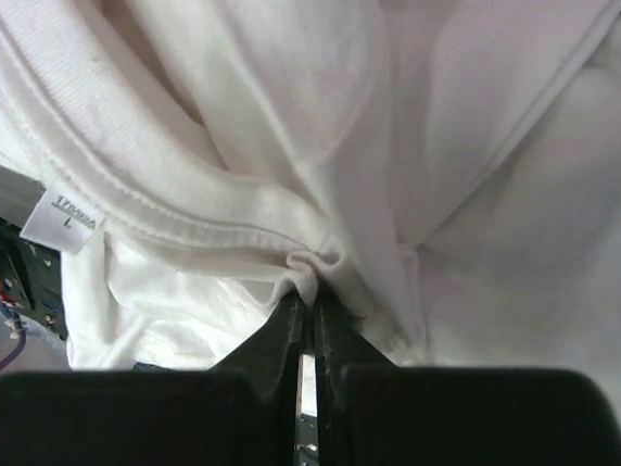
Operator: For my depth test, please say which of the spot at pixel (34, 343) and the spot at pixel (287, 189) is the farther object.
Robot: The spot at pixel (34, 343)
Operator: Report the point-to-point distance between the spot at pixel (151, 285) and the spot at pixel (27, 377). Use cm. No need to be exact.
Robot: 20 centimeters
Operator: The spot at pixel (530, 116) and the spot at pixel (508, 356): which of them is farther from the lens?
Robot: The spot at pixel (508, 356)
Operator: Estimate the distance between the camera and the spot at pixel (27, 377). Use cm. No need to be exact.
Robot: 3 centimeters
